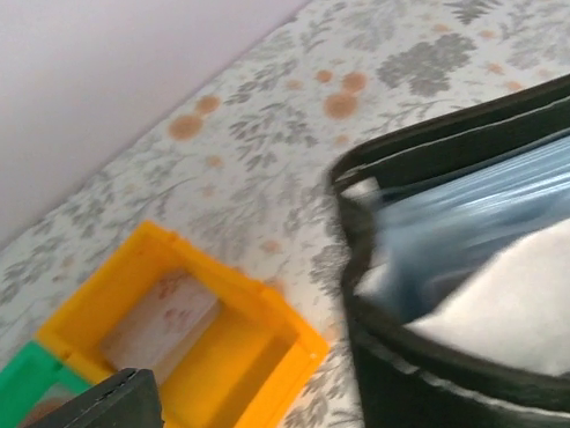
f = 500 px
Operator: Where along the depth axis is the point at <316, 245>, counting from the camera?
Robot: Approximately 479 mm.
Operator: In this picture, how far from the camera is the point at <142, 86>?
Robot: Approximately 573 mm.
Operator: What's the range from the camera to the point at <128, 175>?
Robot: Approximately 572 mm.
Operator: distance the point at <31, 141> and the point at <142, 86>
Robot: Approximately 126 mm.
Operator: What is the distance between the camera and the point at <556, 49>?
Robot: Approximately 560 mm.
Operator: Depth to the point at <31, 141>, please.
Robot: Approximately 516 mm.
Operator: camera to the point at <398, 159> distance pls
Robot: Approximately 87 mm.
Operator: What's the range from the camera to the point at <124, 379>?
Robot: Approximately 89 mm.
